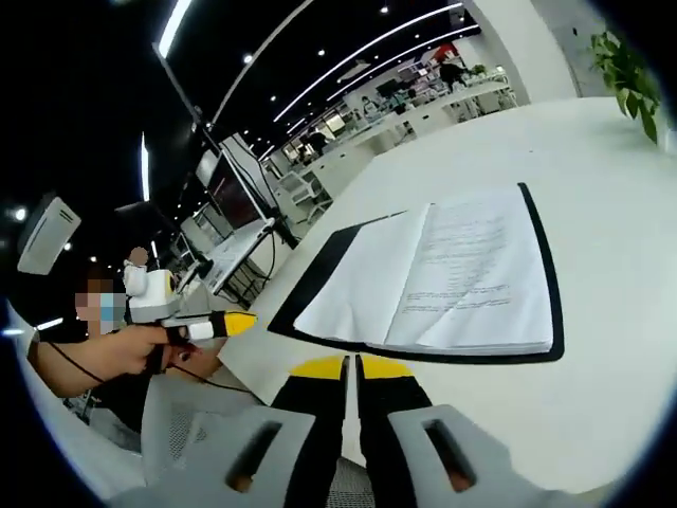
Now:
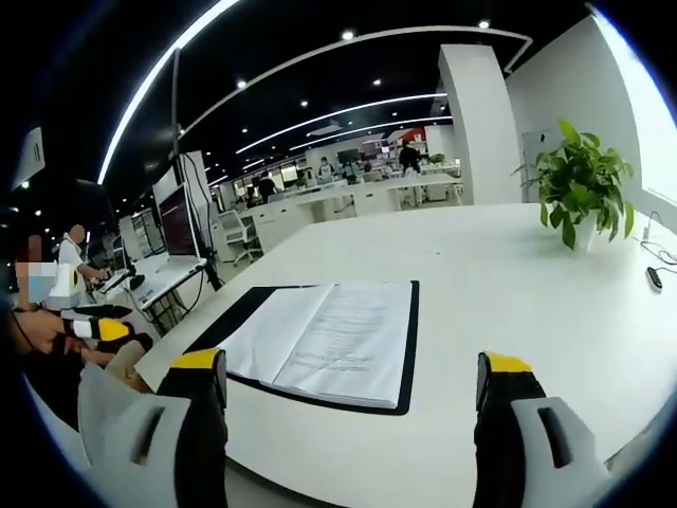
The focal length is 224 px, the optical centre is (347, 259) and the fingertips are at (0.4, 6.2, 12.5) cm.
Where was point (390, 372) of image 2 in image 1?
[538, 300]
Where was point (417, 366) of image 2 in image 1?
[562, 287]
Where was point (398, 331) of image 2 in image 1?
[528, 243]
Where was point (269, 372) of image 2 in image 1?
[377, 328]
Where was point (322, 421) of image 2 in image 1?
[464, 385]
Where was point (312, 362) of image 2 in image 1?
[432, 303]
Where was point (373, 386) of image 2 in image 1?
[521, 324]
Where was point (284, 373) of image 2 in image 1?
[397, 325]
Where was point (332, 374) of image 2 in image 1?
[463, 315]
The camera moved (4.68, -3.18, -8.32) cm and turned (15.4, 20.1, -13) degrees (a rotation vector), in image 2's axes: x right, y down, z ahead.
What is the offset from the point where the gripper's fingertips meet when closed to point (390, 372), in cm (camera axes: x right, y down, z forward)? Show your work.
In image 1: (538, 300)
Lens distortion: too large to triangulate
Depth by eye ~ 26.8 cm
Right of the camera ~ 5.8 cm
Down from the camera ~ 15.2 cm
Offset = (right, down, depth) - fingertips = (5.8, 15.2, 26.8) - (0.4, 6.2, 12.5) = (5.4, 9.0, 14.3) cm
Would the fingertips close on that exact spot? no
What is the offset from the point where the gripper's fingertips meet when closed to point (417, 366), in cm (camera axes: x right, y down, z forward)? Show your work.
In image 1: (562, 287)
Lens distortion: too large to triangulate
Depth by eye ~ 28.0 cm
Right of the camera ~ 9.9 cm
Down from the camera ~ 15.3 cm
Offset = (right, down, depth) - fingertips = (9.9, 15.3, 28.0) - (0.4, 6.2, 12.5) = (9.5, 9.1, 15.5) cm
Would the fingertips close on that exact spot? no
